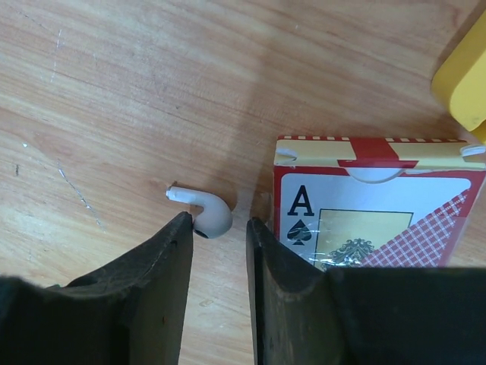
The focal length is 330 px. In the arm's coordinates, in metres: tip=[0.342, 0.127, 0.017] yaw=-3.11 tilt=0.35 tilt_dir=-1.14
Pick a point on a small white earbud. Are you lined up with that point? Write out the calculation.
Small white earbud: at (213, 220)
Where the gripper would land: (218, 220)
Offset right in the picture ~ -0.003 m
Offset up in the picture ~ 0.000 m
Picture right, in the arm's axes = (cos(yaw), sin(yaw)) = (cos(-3.11), sin(-3.11)) = (-1.000, -0.032)
Picture up, in the arm's axes = (-sin(yaw), cos(yaw)) = (0.032, -1.000)
Move = offset right * picture right + offset up * picture up = -0.003 * (-1.000, -0.032) + 0.000 * (0.032, -1.000) = (0.003, 0.000) m
Goal = tip + move = (0.342, 0.127) + (0.003, 0.000) = (0.345, 0.127) m
Distance to move = sqrt(0.003**2 + 0.000**2) = 0.003 m
Lined up (within 0.02 m)? 0.003 < 0.02, so yes
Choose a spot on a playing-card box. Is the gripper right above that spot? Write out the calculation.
Playing-card box: at (374, 197)
Where the gripper would land: (218, 220)
Offset right in the picture ~ 0.058 m
Offset up in the picture ~ 0.031 m
Picture right, in the arm's axes = (cos(yaw), sin(yaw)) = (cos(-3.11), sin(-3.11)) = (-1.000, -0.032)
Picture up, in the arm's axes = (-sin(yaw), cos(yaw)) = (0.032, -1.000)
Move = offset right * picture right + offset up * picture up = 0.058 * (-1.000, -0.032) + 0.031 * (0.032, -1.000) = (-0.057, -0.033) m
Goal = tip + move = (0.342, 0.127) + (-0.057, -0.033) = (0.285, 0.094) m
Distance to move = sqrt((-0.057)**2 + (-0.033)**2) = 0.066 m
Lined up (within 0.02 m)? 0.066 >= 0.02, so no
